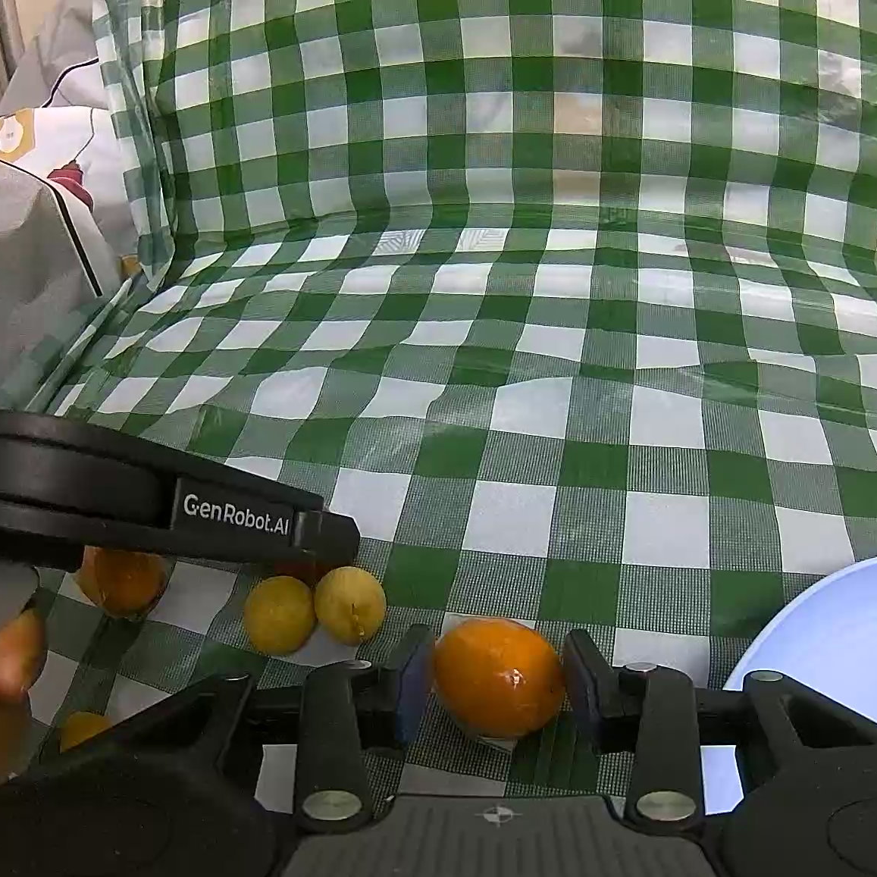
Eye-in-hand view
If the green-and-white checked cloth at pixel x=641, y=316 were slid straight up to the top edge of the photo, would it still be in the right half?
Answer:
yes
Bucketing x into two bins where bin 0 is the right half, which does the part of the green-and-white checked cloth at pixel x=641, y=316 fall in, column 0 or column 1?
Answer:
column 0
